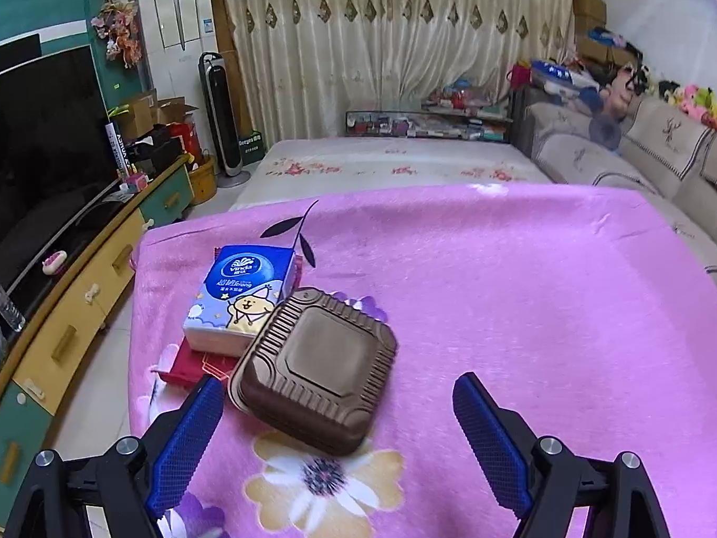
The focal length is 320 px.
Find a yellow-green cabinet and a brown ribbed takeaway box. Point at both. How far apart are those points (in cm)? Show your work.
Yellow-green cabinet: at (75, 317), depth ≈ 96.4 cm
Brown ribbed takeaway box: at (319, 366), depth ≈ 13.6 cm
Offset across the image ≈ 101.3 cm
Depth offset = 96.4 - 13.6 = 82.8 cm
Straight-line distance = √(offset across the image² + depth offset²) = √(101.3² + 82.8²) = 130.8 cm
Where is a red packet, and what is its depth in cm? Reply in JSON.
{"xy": [190, 366], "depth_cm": 16.6}
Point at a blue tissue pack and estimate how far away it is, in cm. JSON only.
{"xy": [241, 298], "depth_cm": 17.2}
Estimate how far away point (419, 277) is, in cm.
21.7
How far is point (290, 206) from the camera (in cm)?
25.1
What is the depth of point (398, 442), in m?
0.14
